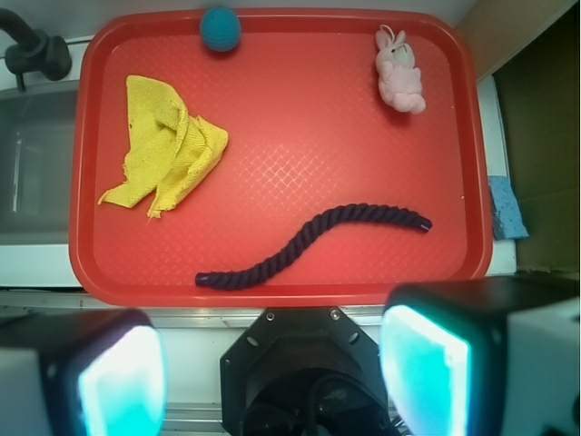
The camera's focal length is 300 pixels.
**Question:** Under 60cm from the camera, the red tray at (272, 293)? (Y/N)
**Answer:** Y.

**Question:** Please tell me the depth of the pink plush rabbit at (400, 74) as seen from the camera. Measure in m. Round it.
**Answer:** 0.27

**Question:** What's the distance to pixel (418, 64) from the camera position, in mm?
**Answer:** 309

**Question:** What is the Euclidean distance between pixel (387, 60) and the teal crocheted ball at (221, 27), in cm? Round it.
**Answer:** 16

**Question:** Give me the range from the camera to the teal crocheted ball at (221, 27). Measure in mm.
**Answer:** 277

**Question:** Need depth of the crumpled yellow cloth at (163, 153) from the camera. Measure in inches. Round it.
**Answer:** 11

